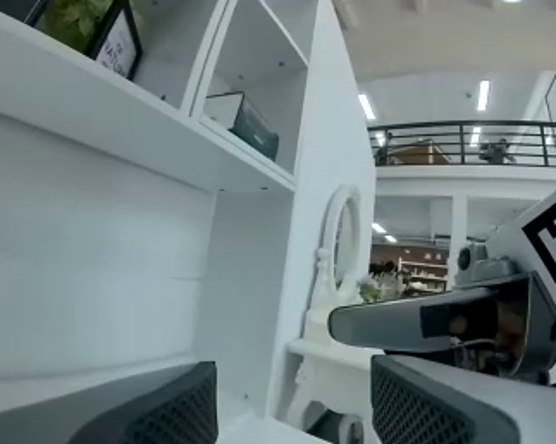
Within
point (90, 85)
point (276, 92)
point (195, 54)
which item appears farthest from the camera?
point (276, 92)

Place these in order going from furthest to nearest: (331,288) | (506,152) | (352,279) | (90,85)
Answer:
1. (506,152)
2. (352,279)
3. (331,288)
4. (90,85)

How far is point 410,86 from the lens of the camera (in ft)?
15.460

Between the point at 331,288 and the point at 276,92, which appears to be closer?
the point at 276,92

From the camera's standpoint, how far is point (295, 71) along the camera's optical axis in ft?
2.018

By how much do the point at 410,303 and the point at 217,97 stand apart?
1.410 feet

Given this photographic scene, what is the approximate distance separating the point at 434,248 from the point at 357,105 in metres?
4.765

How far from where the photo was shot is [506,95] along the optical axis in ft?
13.411

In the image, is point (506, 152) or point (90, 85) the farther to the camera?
point (506, 152)

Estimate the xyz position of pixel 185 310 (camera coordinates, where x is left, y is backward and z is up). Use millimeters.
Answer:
(237, -617, -222)

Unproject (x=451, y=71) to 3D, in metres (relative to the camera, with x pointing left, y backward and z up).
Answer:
(-3.138, -3.867, 2.813)

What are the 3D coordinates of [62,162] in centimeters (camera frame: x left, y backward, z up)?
(38.0, -38.5, 10.9)

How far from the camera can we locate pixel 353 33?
4.436 metres

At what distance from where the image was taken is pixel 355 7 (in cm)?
422.0

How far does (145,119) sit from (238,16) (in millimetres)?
342

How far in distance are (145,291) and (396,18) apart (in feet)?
19.446

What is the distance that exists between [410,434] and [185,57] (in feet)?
1.522

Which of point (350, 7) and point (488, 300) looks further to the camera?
point (350, 7)

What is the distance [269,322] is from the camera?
1.738 ft

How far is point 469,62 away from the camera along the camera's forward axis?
146.27 inches

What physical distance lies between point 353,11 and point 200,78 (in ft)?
19.084

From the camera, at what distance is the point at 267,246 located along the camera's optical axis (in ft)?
1.879

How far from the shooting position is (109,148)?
1.398ft
